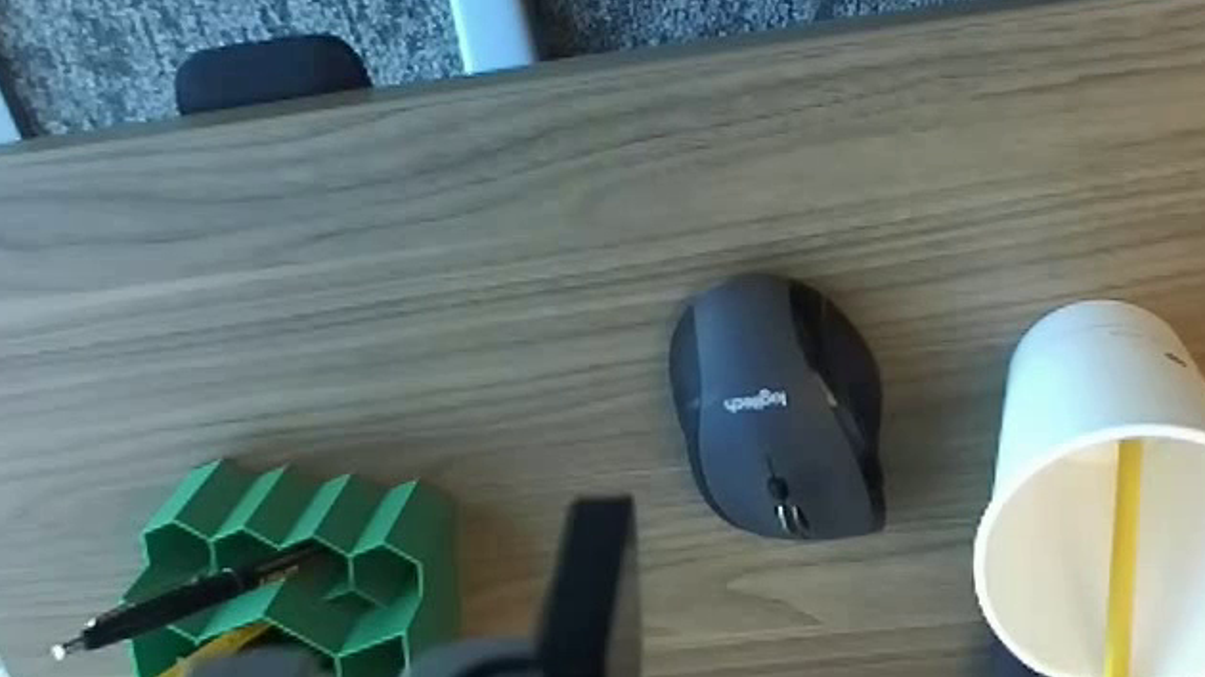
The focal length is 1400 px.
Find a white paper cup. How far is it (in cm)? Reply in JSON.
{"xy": [1108, 385], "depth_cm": 40.3}
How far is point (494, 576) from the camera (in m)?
0.55
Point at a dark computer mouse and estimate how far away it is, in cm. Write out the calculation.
Position in the image: (777, 391)
Opposite edges: (773, 275), (778, 535)
Size in pixels = √((778 - 773)² + (535 - 275)²) = 260 px
Actual size ≈ 8.9 cm
Distance = focal length × actual size / size in pixels = 1400 × 8.9 / 260 = 47.9 cm
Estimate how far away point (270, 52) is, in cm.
49.7
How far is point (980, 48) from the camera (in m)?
0.43
